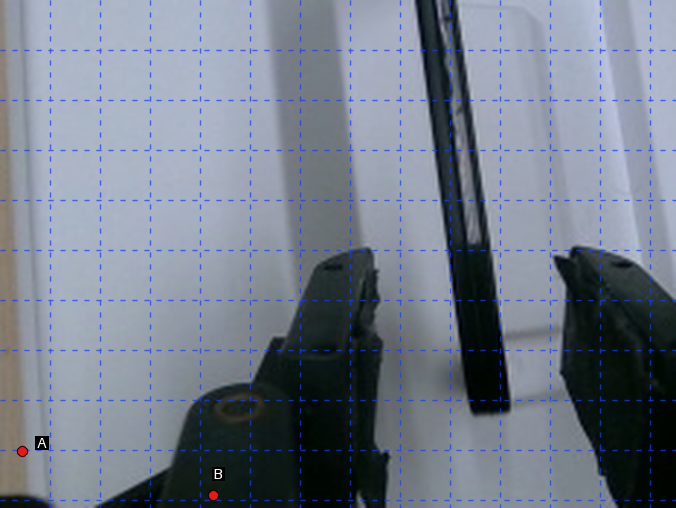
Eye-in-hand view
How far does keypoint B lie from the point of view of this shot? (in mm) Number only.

58

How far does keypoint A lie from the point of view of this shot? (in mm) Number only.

245

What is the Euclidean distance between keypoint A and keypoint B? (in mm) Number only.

220

